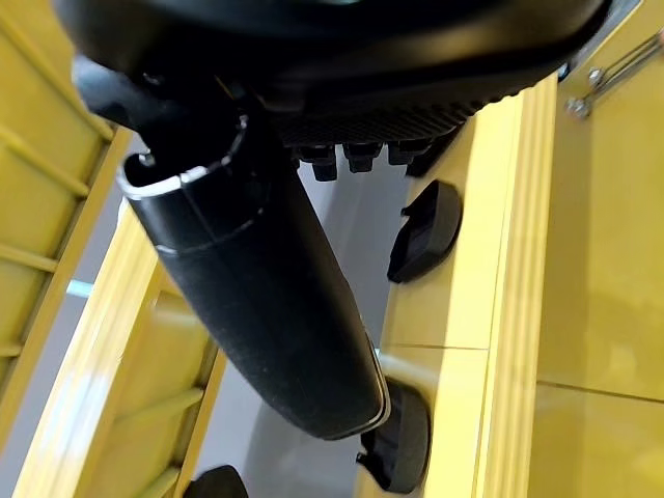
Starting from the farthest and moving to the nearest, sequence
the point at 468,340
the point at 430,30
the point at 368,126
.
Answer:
the point at 468,340 > the point at 368,126 > the point at 430,30

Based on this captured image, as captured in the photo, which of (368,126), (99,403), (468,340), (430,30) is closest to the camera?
(430,30)

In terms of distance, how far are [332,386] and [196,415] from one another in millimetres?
509

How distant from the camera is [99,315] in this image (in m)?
0.284

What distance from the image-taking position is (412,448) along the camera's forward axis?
364 mm

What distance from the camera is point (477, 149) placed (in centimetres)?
45.8

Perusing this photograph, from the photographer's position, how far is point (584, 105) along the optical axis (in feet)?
2.597

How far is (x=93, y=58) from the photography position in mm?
43

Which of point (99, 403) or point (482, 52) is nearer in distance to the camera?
point (482, 52)

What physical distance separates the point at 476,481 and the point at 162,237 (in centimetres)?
33.3

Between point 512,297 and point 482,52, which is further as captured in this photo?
point 512,297

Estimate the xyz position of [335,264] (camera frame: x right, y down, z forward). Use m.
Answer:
(0.001, 0.001, 0.071)

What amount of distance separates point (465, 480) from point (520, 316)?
0.160m

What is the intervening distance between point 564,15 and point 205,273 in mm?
78

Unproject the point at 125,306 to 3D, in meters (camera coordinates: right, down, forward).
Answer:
(-0.189, 0.045, 0.288)

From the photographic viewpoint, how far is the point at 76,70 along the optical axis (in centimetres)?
4.5

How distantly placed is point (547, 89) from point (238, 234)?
474 mm

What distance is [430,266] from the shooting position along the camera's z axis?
50.4cm

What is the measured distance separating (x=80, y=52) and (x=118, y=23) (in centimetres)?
1.1

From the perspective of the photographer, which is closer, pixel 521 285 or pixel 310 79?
pixel 310 79

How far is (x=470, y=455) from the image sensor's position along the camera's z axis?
28.9 centimetres

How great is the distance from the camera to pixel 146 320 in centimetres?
31.0

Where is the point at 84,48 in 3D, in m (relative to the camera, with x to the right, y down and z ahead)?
(-0.033, -0.028, 0.042)
